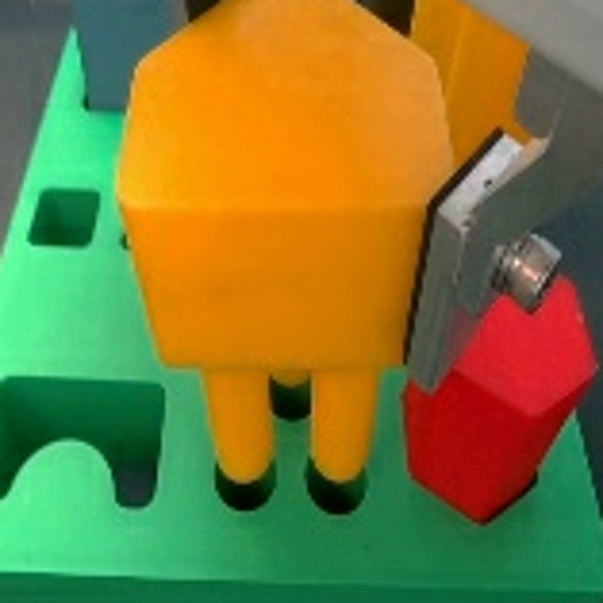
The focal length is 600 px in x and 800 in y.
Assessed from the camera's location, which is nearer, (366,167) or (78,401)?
(366,167)

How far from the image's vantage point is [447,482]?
20.0 cm

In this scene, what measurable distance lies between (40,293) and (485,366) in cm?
17.2

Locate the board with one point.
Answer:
[48,493]

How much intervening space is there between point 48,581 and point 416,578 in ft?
0.392

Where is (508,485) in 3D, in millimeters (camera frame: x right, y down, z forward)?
(68, 45, 194)

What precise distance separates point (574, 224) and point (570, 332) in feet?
0.504

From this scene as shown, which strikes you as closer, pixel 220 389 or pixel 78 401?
pixel 220 389

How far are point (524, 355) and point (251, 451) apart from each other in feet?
0.270

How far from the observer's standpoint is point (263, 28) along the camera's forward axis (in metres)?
0.133

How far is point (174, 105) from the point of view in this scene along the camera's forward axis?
11.8 cm

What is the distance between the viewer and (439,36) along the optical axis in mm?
212

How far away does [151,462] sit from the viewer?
10.00 inches

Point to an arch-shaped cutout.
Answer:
[55,443]

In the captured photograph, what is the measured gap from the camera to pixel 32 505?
7.66 inches

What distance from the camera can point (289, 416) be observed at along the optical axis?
24.7cm

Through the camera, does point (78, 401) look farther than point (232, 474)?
Yes

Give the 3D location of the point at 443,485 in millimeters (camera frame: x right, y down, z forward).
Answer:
(48, 47, 202)

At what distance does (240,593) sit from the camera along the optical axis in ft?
0.635
